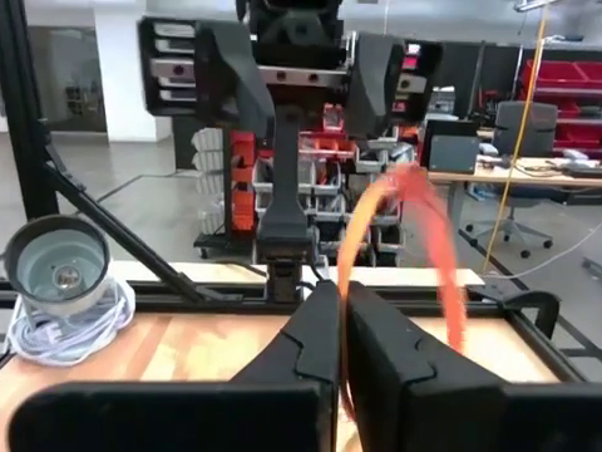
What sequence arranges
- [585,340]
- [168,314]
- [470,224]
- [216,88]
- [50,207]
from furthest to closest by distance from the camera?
[470,224]
[585,340]
[168,314]
[50,207]
[216,88]

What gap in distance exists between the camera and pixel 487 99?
4766 millimetres

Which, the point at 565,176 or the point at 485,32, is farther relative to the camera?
the point at 485,32

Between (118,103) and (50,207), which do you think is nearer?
(50,207)

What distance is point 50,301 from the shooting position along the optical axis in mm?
454

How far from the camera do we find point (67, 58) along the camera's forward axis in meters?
4.939

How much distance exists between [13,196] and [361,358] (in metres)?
4.651

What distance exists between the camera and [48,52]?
4.895 m

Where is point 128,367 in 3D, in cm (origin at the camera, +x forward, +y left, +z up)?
(51.7, 22.3, -18.2)

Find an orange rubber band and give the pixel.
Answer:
(439,235)

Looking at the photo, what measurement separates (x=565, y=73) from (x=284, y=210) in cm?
532.3

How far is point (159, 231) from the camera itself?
121.38 inches

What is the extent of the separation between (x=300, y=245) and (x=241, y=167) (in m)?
2.176

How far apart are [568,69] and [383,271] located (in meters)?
5.156

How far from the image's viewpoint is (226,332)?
0.598 metres

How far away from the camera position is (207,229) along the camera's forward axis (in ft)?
9.655

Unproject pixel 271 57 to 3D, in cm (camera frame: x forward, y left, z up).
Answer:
(25.4, 1.9, 10.6)

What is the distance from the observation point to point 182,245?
283.7cm
